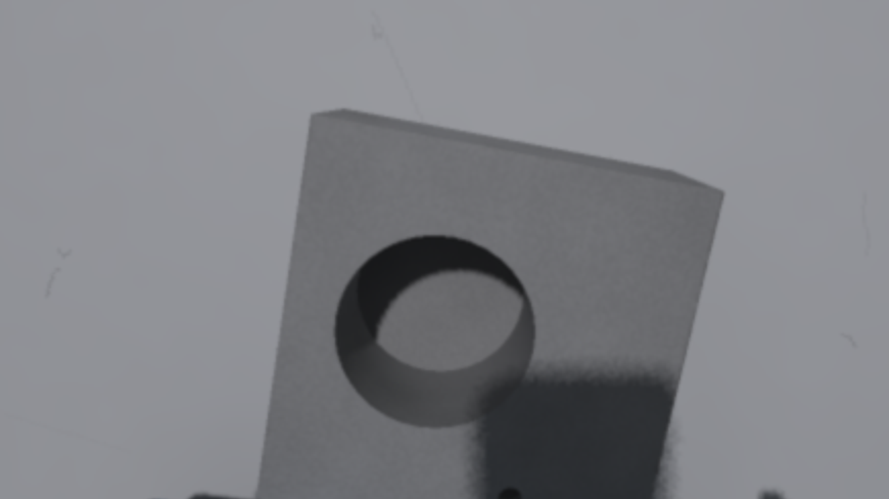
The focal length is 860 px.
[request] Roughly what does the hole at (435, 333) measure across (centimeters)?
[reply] about 3 cm
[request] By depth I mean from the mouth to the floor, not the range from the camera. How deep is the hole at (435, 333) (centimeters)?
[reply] about 3 cm
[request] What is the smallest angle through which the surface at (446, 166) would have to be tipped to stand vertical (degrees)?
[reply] about 90°
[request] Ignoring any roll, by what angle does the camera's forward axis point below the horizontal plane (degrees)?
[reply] about 79°
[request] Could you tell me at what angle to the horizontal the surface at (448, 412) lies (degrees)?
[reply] about 90°
